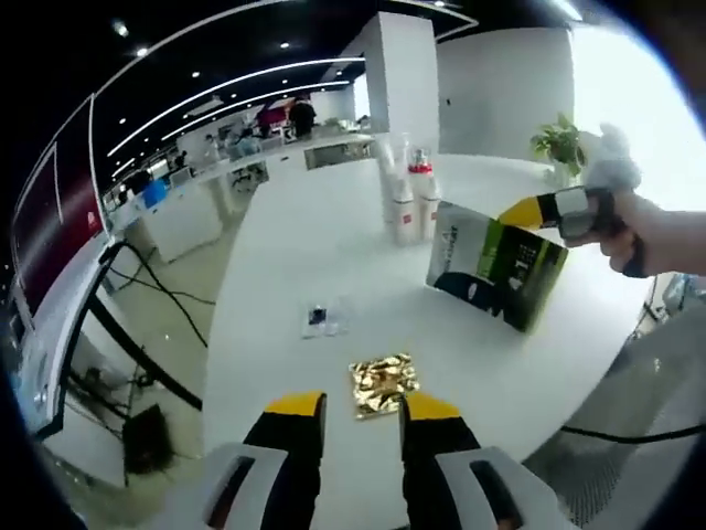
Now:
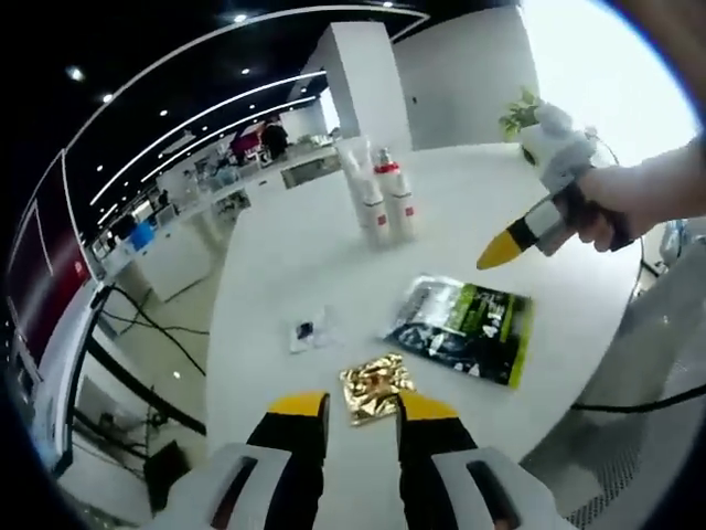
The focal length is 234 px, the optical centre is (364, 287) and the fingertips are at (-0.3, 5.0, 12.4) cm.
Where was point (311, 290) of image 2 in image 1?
[326, 276]
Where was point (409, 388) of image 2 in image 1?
[415, 388]
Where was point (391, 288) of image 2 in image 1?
[407, 286]
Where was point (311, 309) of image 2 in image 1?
[325, 295]
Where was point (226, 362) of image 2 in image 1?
[232, 338]
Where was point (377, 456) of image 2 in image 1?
[380, 453]
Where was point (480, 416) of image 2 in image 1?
[478, 421]
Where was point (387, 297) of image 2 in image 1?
[403, 295]
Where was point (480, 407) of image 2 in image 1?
[480, 411]
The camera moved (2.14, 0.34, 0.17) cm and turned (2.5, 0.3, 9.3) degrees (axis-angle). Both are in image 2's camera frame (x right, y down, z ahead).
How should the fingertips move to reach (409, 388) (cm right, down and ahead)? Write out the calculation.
Match in image 1: (415, 388)
Lens distortion: too large to triangulate
Depth by eye ≈ 19.8 cm
Right of the camera ≈ 4.2 cm
Down from the camera ≈ 9.2 cm
From the fingertips = (right, down, depth) - fingertips = (4.2, 9.2, 19.8) - (-0.3, 5.0, 12.4) = (4.5, 4.2, 7.4) cm
Between the fingers? no
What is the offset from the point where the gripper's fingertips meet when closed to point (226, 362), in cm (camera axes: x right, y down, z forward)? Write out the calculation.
Match in image 1: (232, 338)
Lens distortion: too large to triangulate
Depth by eye ≈ 26.5 cm
Right of the camera ≈ -18.6 cm
Down from the camera ≈ 10.1 cm
From the fingertips = (right, down, depth) - fingertips = (-18.6, 10.1, 26.5) - (-0.3, 5.0, 12.4) = (-18.3, 5.1, 14.1) cm
Between the fingers? no
